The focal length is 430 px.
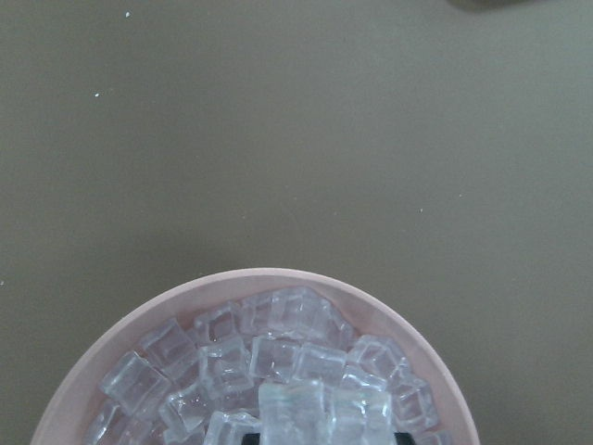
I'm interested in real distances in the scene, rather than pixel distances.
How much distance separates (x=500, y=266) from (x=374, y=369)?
148 millimetres

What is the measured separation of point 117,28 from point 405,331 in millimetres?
284

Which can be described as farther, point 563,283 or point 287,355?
point 563,283

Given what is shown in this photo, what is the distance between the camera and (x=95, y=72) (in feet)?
0.99

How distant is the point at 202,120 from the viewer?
30.6cm

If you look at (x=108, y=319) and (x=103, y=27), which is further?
(x=103, y=27)

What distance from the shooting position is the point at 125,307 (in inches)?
10.99

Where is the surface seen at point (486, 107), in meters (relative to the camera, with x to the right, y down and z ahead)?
(0.146, -0.091, 0.332)

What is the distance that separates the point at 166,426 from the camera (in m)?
0.22

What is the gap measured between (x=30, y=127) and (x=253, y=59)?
0.16 m

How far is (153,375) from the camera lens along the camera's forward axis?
216 mm

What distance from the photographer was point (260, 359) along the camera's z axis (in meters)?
0.22

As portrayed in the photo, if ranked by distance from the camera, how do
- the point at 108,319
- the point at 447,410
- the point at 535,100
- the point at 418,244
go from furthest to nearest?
the point at 535,100 → the point at 418,244 → the point at 108,319 → the point at 447,410

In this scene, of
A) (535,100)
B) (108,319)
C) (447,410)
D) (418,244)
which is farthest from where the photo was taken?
(535,100)

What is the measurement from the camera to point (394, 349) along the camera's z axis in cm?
21.9

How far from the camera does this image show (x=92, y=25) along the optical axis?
30.8 cm

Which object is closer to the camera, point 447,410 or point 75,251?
point 447,410

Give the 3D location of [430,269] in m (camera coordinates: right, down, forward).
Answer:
(0.095, 0.031, 0.306)

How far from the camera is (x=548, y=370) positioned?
30.3 centimetres

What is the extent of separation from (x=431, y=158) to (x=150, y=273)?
0.21 metres

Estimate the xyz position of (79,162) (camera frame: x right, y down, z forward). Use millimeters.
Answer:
(-147, -42, 291)

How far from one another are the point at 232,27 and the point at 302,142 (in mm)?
102

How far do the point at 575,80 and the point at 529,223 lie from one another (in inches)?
5.08
